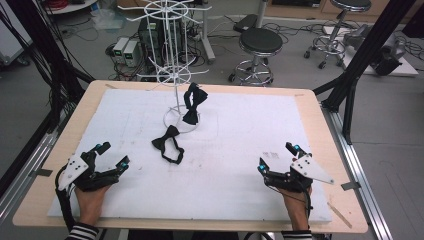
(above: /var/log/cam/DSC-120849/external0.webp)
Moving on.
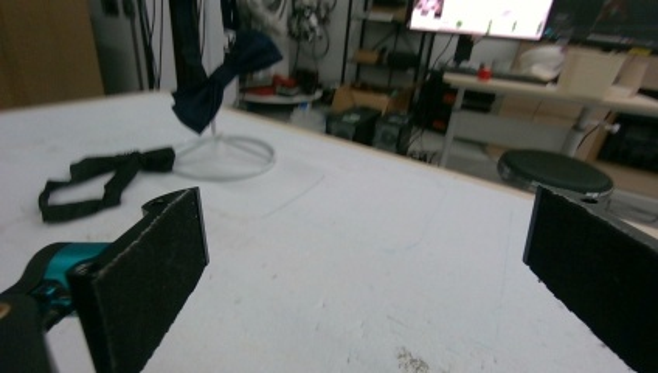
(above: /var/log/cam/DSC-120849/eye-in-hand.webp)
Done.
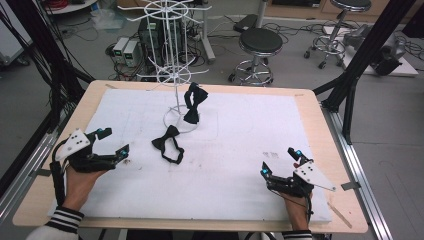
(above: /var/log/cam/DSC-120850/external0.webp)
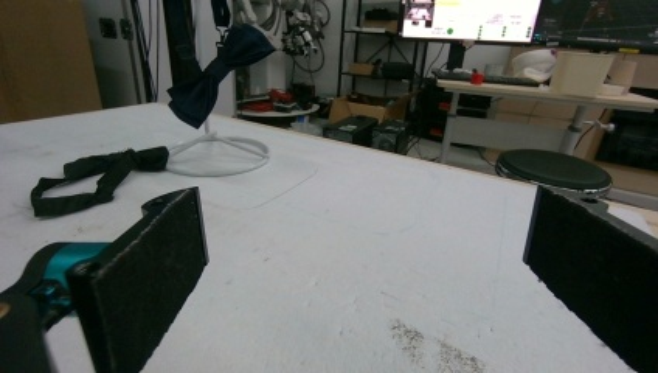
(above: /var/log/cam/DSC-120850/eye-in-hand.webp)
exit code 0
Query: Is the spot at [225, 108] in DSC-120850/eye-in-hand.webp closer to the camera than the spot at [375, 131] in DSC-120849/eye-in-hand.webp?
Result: no
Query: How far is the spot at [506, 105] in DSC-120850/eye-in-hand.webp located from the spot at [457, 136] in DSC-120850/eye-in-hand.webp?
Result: 0.76 meters
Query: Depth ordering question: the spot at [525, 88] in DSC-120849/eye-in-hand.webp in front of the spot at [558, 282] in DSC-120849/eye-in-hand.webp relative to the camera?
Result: no
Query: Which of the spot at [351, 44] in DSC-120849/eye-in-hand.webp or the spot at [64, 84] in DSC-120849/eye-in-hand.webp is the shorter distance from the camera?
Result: the spot at [64, 84] in DSC-120849/eye-in-hand.webp
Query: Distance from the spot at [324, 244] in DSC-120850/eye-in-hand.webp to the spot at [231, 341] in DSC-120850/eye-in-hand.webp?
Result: 0.11 meters
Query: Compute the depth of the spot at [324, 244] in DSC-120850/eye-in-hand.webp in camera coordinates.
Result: 0.27 meters
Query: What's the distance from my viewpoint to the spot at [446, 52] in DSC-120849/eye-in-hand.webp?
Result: 2.86 meters
